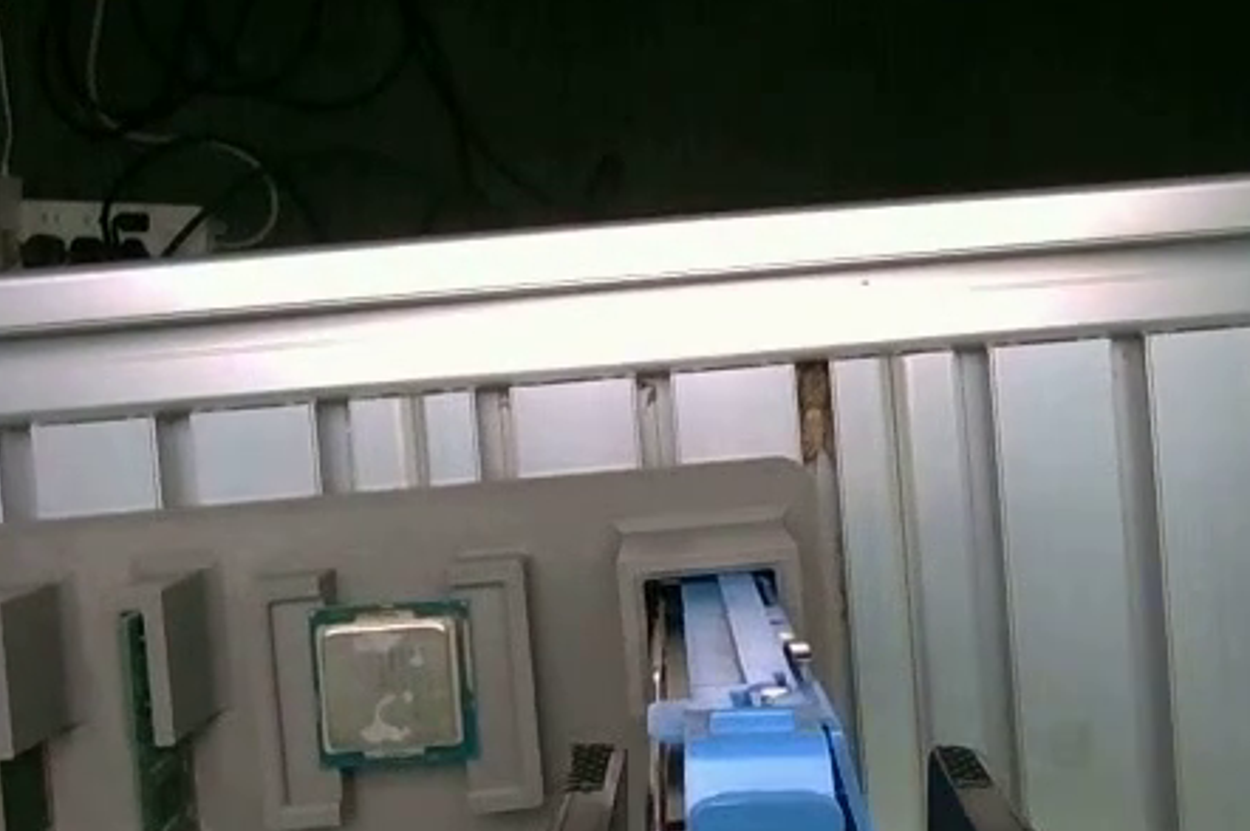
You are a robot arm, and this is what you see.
If you kept only the pixel columns with index above width / 2, would the processor still be visible?
A. yes B. no

B

To stop the disk from being pushed sideways into the processor, which side of the disk should a stopper go on, left or right, as the camera sees it?
A. right B. left

B

Measured horizontally, which side edge of the photo is a longer distance from the grey holder plate at [380, 544]: right or left?
A. left B. right

B

